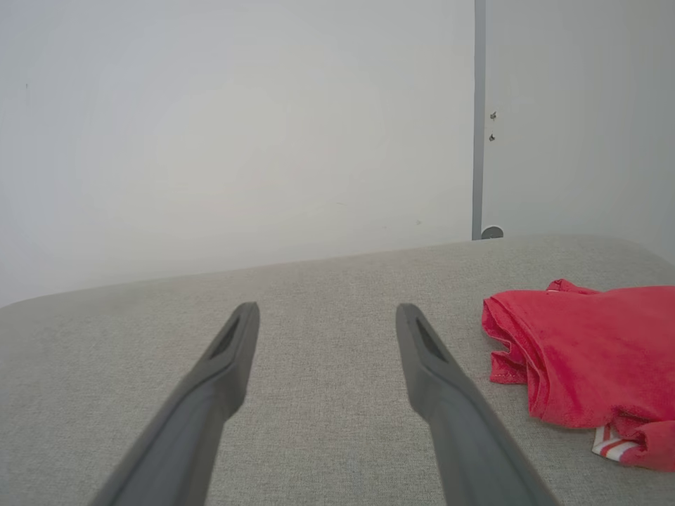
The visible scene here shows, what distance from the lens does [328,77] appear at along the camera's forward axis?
57.3 cm

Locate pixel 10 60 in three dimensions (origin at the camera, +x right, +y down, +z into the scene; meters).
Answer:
(-0.593, -0.351, 0.570)

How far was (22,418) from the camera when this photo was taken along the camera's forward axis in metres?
0.320

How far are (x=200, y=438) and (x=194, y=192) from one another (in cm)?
68.6

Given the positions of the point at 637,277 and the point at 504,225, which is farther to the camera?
the point at 504,225

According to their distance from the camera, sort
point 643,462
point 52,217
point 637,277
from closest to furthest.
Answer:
point 643,462
point 637,277
point 52,217

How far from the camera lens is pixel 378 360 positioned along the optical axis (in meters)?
0.310

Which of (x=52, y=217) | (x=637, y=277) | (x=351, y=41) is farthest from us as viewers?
(x=52, y=217)

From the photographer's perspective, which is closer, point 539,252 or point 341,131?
point 539,252

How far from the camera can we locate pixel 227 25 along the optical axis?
1.767 feet

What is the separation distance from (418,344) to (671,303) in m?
0.299

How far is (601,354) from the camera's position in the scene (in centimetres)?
25.1

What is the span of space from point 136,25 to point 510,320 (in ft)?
2.261

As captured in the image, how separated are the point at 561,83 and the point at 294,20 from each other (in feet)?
1.472

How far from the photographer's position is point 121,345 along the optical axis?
1.290 ft

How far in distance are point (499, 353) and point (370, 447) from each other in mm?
123

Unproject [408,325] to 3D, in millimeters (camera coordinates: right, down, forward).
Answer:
(20, 20, 98)

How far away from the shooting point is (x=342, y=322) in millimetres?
364

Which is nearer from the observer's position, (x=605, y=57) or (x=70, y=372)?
(x=70, y=372)

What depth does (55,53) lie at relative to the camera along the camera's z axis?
0.563m

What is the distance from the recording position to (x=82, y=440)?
0.945ft

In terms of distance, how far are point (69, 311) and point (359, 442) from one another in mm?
503

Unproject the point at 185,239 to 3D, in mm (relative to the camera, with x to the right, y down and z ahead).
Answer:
(-331, -27, 734)
